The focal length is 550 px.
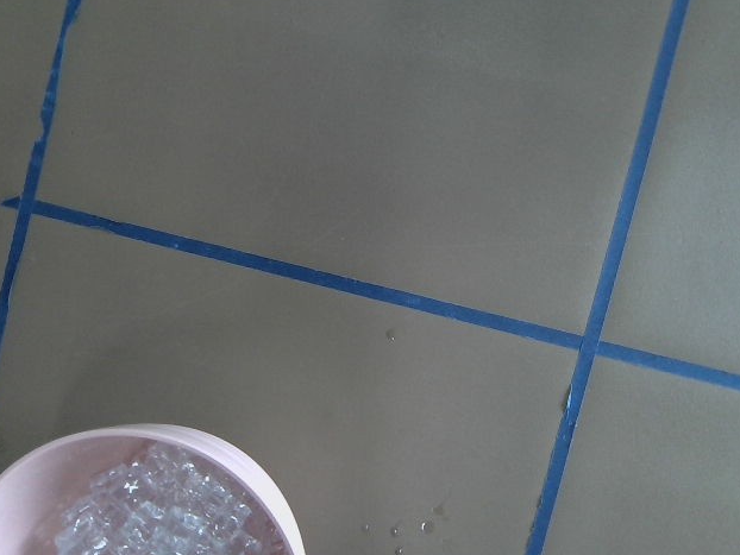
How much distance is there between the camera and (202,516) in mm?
341

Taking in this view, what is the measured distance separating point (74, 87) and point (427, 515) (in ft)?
1.267

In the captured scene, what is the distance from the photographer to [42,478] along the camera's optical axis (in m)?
0.325

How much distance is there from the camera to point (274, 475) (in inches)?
15.04

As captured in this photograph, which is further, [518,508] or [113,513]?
[518,508]

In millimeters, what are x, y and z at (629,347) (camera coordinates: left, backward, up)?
(-173, -366, -47)

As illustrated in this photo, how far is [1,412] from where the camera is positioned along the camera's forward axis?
0.394 meters

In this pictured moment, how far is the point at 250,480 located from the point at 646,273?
0.918ft

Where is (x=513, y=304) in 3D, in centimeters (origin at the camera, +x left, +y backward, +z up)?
(-9.6, -36.9, -1.8)

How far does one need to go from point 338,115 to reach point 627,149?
0.193 meters

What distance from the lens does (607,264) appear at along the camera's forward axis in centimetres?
36.5

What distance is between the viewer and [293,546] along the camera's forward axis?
0.292 metres

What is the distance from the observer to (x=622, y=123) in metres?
0.362

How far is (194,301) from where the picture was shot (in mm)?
383

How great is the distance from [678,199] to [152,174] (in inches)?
13.99

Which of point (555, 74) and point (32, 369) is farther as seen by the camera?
point (32, 369)

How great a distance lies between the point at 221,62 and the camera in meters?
0.378

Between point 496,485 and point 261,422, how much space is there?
16.7cm

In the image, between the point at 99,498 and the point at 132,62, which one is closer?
the point at 99,498

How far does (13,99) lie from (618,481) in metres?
0.495

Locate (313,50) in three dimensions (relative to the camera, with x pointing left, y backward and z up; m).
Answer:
(0.038, -0.374, 0.154)
